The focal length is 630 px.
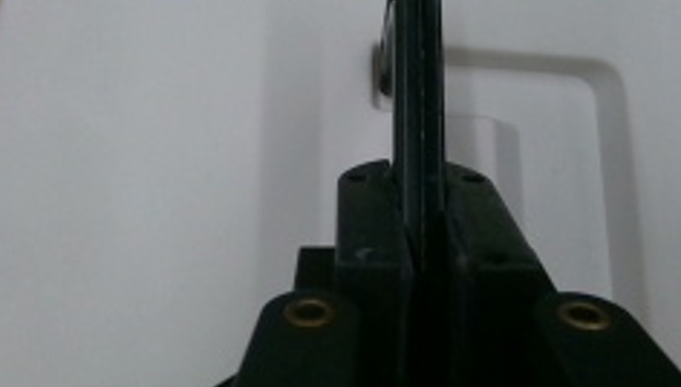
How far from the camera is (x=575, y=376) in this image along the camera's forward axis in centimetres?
6.0

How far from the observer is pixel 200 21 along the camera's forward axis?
0.127 m

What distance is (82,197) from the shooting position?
4.35 inches

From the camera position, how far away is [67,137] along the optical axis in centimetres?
11.4

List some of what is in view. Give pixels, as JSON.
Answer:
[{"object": "thin black handle", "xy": [419, 36]}]

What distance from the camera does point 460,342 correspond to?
2.97 inches

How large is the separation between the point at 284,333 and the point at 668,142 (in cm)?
9.4

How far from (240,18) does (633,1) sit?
8.7cm

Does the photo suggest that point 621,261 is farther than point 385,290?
Yes

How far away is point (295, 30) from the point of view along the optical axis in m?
0.128

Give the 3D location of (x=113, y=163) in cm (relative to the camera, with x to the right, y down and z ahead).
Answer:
(-4.1, -0.6, 11.4)

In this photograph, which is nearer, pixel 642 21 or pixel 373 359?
pixel 373 359

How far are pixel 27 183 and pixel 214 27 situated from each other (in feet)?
0.153

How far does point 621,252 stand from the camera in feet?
0.397

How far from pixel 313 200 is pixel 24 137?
53mm

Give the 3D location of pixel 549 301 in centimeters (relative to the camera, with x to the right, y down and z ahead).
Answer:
(2.4, 1.2, 7.1)

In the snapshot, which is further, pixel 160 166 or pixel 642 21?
pixel 642 21

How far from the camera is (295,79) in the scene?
0.125 m
